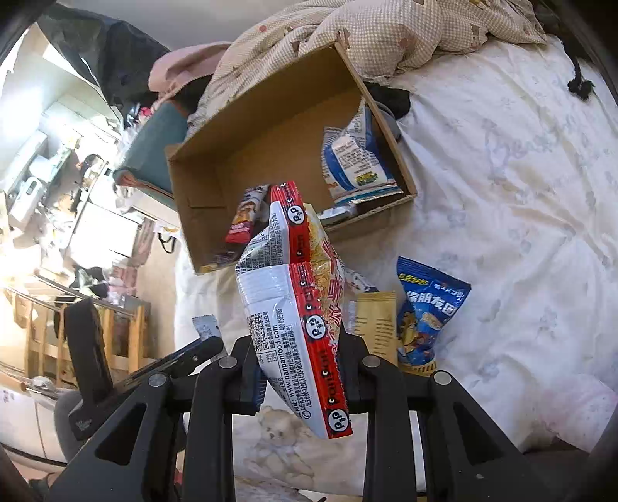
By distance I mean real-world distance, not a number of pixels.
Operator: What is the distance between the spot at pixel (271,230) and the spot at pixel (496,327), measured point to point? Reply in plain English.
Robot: That's roughly 8.4 in.
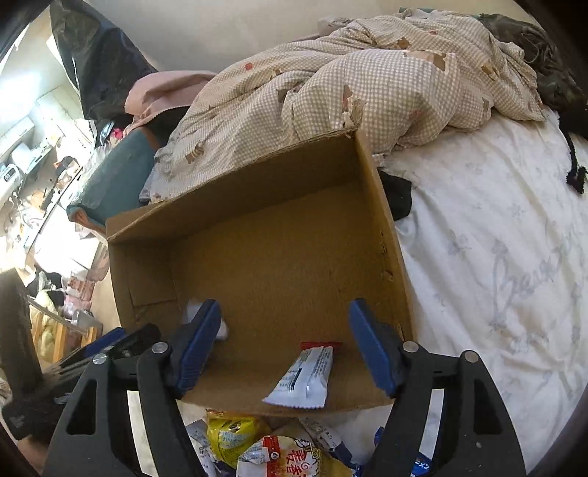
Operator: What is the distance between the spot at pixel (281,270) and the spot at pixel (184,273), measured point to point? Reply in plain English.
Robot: That's roughly 5.6 in.
